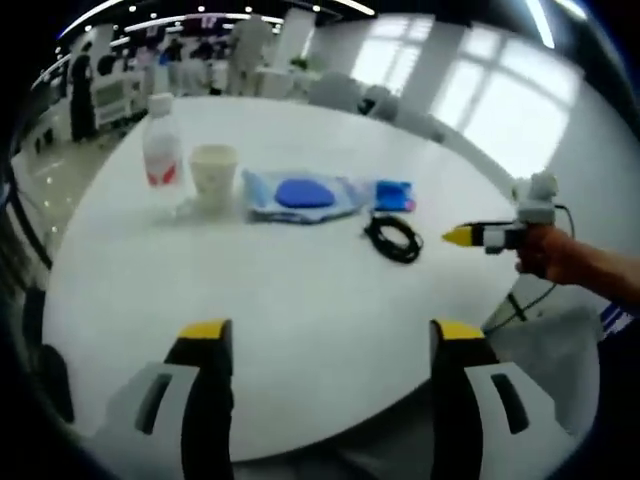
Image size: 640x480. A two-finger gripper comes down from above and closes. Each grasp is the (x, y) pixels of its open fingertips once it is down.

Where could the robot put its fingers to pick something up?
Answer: [[184, 173], [242, 170]]

